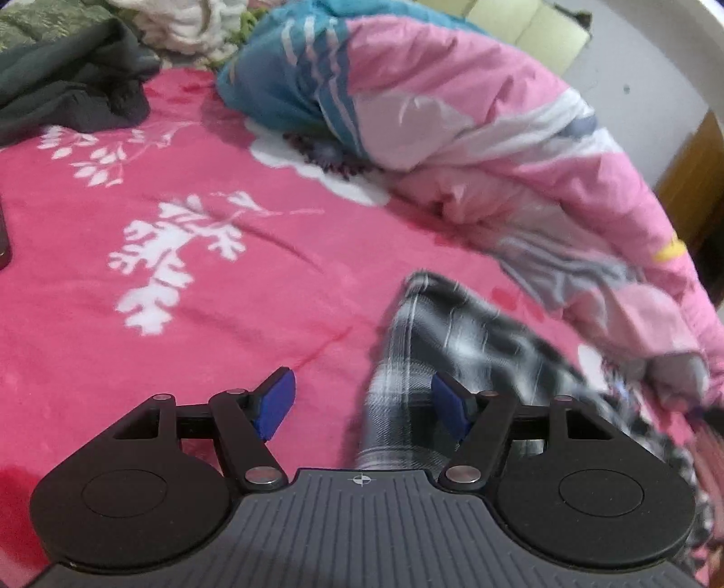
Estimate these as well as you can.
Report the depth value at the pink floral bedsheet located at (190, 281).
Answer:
17.0 centimeters.
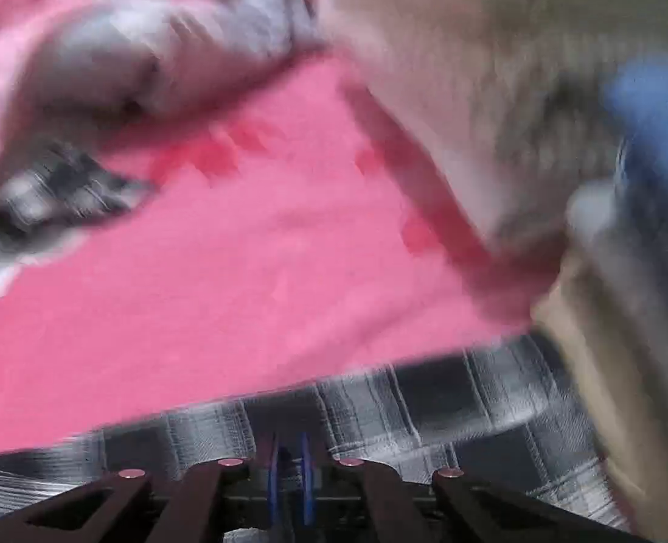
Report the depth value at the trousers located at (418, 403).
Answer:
15.8 centimeters.
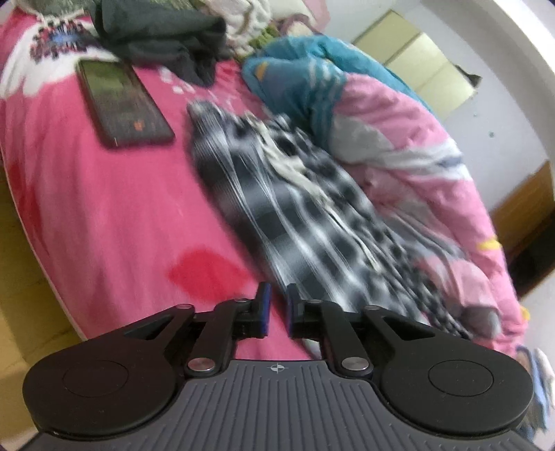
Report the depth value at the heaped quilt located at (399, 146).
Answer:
46.4 centimeters.
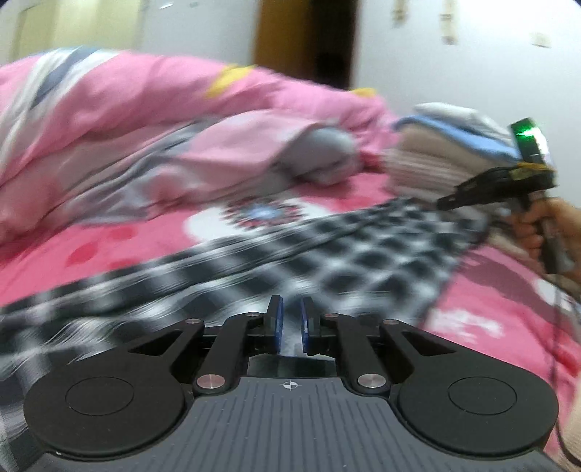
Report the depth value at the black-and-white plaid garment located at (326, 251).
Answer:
32.6 centimeters.
